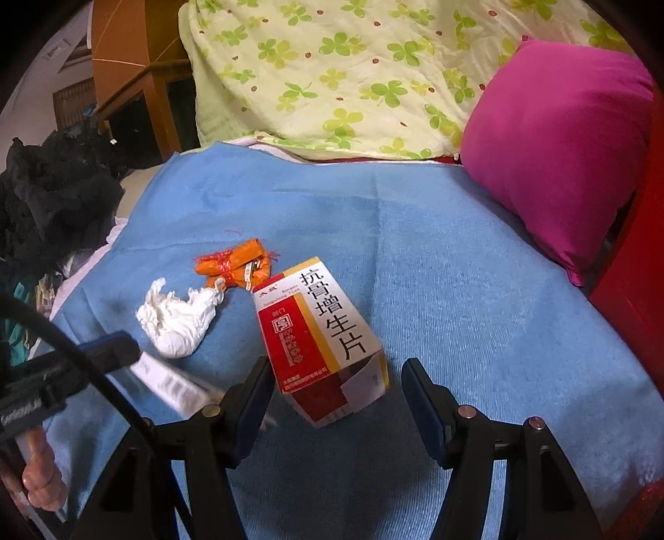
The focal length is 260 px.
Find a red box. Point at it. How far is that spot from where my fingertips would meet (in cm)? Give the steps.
Where the fingertips would meet: pixel (338, 363), depth ≈ 12.9 cm
Red box: pixel (320, 341), depth ≈ 10.9 cm
Forward = object depth − fingertip depth = 10.9 − 12.9 = -2.0 cm
Right of the fingertips ≈ -0.8 cm
Down from the fingertips ≈ -1.6 cm
Straight-line distance = √(forward² + right² + down²) = √((-2.0)² + (-0.8)² + (-1.6)²) = 2.7 cm
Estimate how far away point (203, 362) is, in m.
0.17
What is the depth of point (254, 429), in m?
0.08
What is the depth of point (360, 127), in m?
0.53
